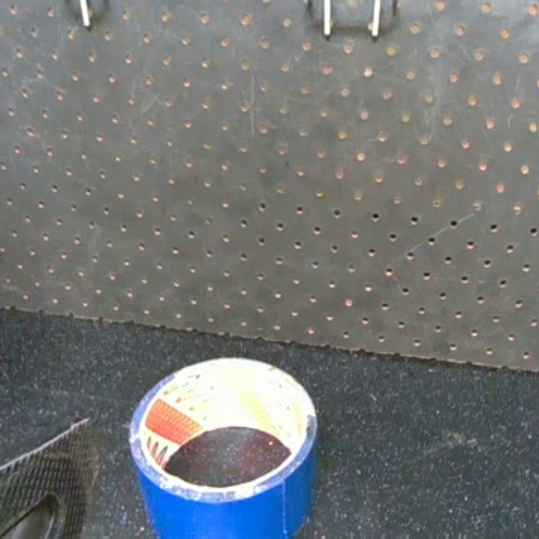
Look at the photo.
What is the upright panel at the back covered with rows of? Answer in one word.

Holes

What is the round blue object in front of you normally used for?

Sticking or sealing things together

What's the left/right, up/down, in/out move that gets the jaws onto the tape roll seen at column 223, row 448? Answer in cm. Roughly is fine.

6 left / 15 down / 13 forward

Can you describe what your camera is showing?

A roll of blue tape sits on a dark speckled surface in front of a grey perforated board, with a dark textured object at the lower left and metal prongs at the top.

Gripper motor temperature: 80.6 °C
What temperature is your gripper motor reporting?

My gripper motor is at 80.6 °C.

